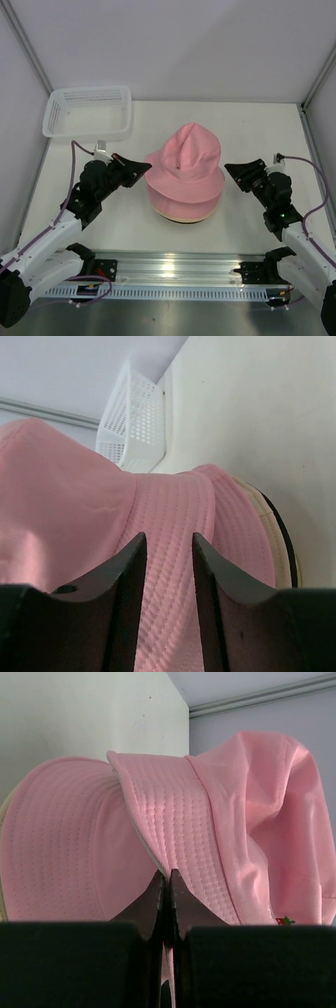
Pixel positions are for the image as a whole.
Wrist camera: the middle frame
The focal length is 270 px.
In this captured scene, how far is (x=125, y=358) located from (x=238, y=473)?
0.458 metres

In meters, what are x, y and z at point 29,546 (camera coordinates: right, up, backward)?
(-0.081, -0.025, -0.160)

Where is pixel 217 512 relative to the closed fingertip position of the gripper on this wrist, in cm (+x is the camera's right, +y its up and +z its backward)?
(3.6, 1.1, -5.8)

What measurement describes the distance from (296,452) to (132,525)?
20.7cm

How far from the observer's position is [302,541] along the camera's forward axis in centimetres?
27.4

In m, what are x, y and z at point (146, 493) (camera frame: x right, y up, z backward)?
(-0.016, 0.008, -0.203)

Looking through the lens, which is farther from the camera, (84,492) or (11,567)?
(84,492)

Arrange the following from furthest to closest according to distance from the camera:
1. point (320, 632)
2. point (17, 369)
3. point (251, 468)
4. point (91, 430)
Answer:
point (91, 430), point (17, 369), point (251, 468), point (320, 632)

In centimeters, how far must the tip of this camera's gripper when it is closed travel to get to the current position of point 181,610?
4.8

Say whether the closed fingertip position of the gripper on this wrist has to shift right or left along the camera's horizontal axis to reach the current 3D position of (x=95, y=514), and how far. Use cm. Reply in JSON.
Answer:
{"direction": "left", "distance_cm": 5.0}

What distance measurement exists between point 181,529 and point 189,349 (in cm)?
51.9

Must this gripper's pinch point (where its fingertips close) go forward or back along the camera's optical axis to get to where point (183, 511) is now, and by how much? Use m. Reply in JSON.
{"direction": "forward", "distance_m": 0.043}

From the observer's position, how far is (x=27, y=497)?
163 mm

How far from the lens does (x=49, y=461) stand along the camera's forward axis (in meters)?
0.177

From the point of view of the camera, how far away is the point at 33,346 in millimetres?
625

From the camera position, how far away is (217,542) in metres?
0.194

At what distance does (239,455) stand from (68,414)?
0.702m

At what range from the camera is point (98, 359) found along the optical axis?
0.660m

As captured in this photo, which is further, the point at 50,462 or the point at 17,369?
the point at 17,369

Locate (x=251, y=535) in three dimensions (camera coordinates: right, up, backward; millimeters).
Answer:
(60, -22, -195)

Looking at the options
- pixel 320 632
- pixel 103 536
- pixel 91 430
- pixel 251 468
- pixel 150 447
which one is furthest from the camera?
pixel 91 430

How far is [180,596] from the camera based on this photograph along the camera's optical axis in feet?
0.541

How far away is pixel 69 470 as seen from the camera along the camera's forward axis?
186 mm

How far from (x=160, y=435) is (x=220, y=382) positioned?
21.5 cm

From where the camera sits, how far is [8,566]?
159 mm

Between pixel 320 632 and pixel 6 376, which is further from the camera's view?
pixel 6 376

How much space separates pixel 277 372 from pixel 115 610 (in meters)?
0.356
